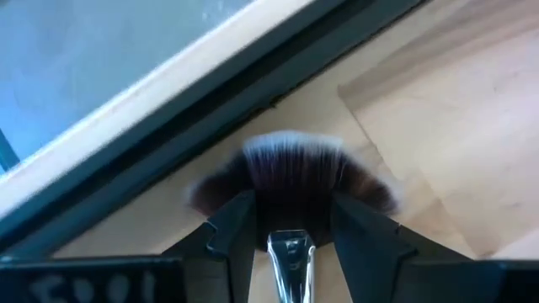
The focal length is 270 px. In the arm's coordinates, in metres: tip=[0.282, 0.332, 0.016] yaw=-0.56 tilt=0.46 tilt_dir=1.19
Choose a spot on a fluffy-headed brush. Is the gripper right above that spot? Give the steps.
Fluffy-headed brush: pixel (295, 165)
Spot straight below the gripper: (297, 201)
Offset right in the image ~ -0.001 m
Offset up in the image ~ 0.015 m
Image right, in the arm's axes = (cos(yaw), sin(yaw)) = (cos(-0.56), sin(-0.56)) = (0.847, -0.531)
Image up, in the arm's axes = (-sin(yaw), cos(yaw)) = (0.531, 0.847)
Move = offset right * image right + offset up * image up = -0.001 * (0.847, -0.531) + 0.015 * (0.531, 0.847) = (0.007, 0.013) m
New position = tip + move = (0.282, 0.332) + (0.007, 0.013) = (0.289, 0.345) m
Length of the move = sqrt(0.007**2 + 0.013**2) = 0.015 m
Lined up (within 0.02 m)? 0.015 < 0.02, so yes
